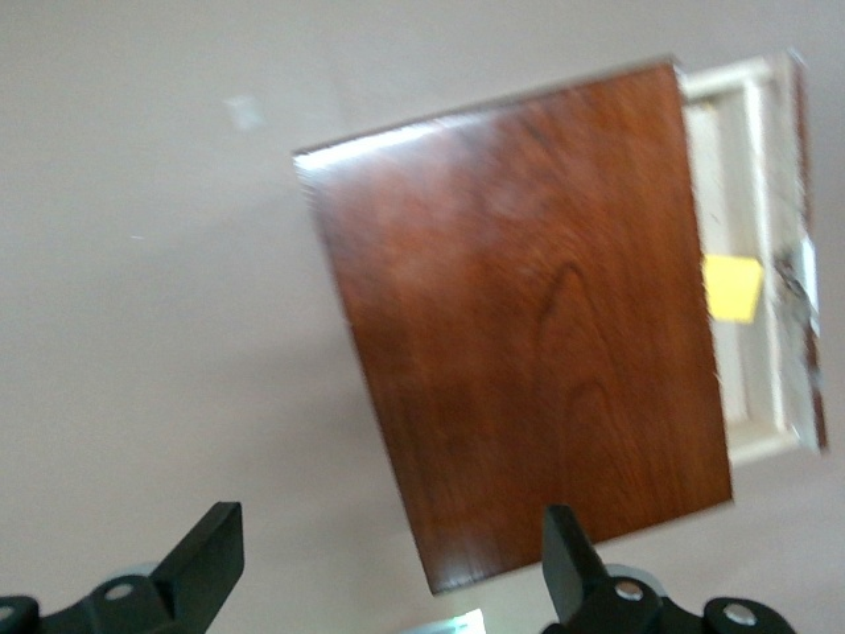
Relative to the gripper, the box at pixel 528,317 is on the right.
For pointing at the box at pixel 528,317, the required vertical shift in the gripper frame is up.
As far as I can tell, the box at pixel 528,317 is 0.35 metres from the camera.
